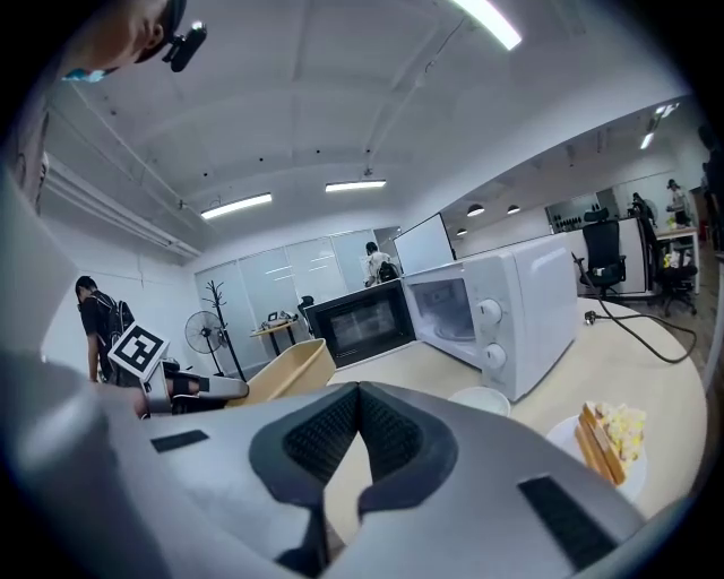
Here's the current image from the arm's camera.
Distance from the point at <464, 224> to the point at <322, 154>?
1) 3.87m
2) 2.39m
-> 1
Distance from the point at <301, 335> to the point at <498, 345>?
1) 1.67m
2) 3.61m
-> 2
Distance from the point at <420, 348> to the point at <286, 230>?
1) 6.53m
2) 3.84m
-> 2
Quick one: the point at <286, 230> nearer the lens than the point at <248, 174>?
1) No
2) Yes
-> 1
Camera distance of the point at <464, 224>?
1) 2.71m
2) 4.07m
-> 2
So how far away from us is the point at <498, 345> in this picture?
1) 0.22m
2) 0.42m
-> 1
Which is nearest the camera out of the point at <420, 348> and the point at <301, 335>?
1) the point at <301, 335>
2) the point at <420, 348>
-> 2
How far is the point at <322, 154> from me, looking through this camera?
1) 5.63m
2) 2.69m
3) 1.86m
4) 3.89m
-> 2
